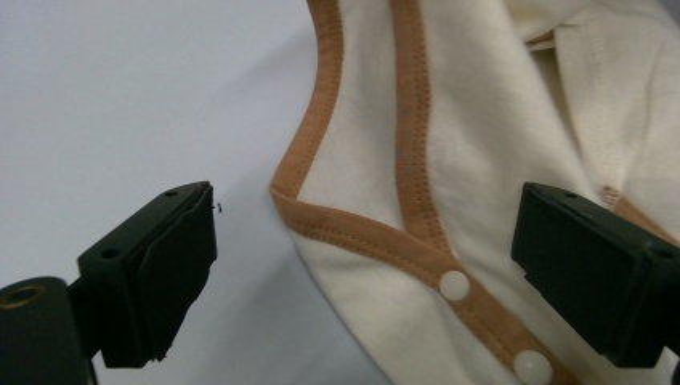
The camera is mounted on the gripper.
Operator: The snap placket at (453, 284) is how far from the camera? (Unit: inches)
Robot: 4
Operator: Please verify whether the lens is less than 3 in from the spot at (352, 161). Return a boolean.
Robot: false
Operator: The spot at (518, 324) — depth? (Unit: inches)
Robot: 4
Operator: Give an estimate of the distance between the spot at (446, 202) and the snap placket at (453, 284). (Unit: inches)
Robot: 1
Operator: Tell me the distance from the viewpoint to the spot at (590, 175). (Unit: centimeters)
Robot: 10
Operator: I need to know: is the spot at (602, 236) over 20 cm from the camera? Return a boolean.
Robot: false
